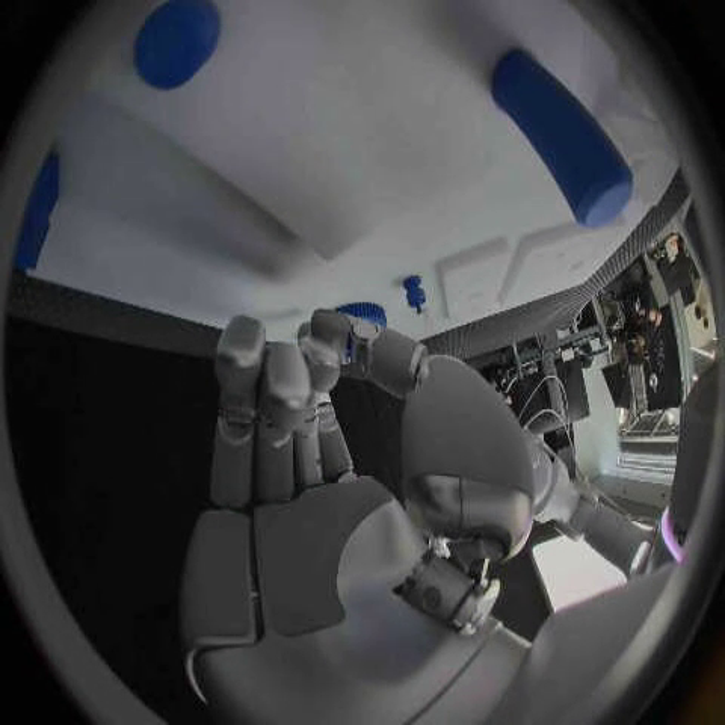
> What's the z-distance of pixel 476,283 from the camera (centimeters)? Number only.
14.6
> What's the z-distance of pixel 432,256 from the camera (centimeters)? Number only.
11.9
> What's the z-distance of pixel 206,242 from the camera (centimeters)? Number only.
7.4
> What's the z-distance of pixel 354,210 from the camera (centimeters)? Number only.
7.1
> What's the z-distance of pixel 382,177 from the camera (centimeters)? Number only.
6.1
> What's the z-distance of pixel 222,213 from the camera (centimeters)? Number only.
6.4
